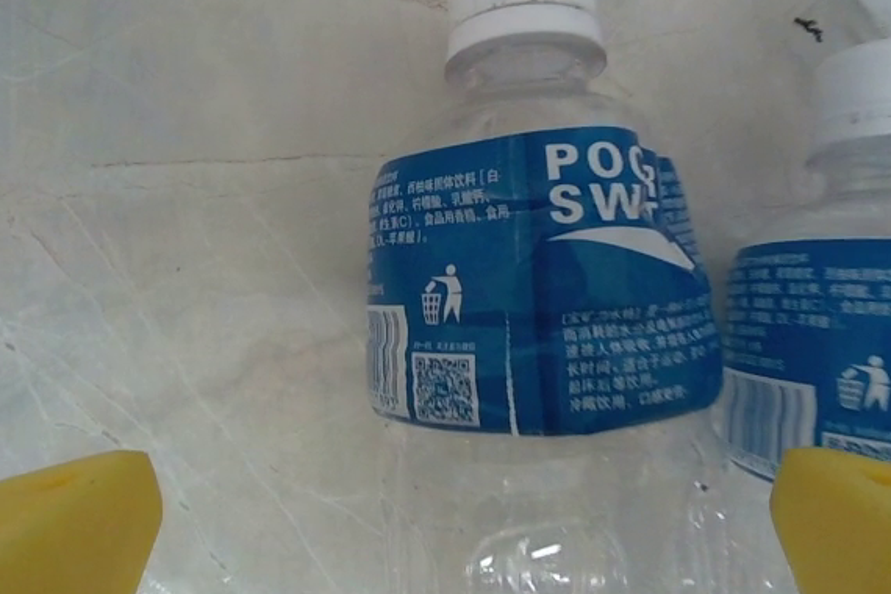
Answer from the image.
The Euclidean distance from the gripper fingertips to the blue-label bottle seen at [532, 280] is 3.2 centimeters.
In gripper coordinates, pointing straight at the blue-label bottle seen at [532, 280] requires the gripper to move up.
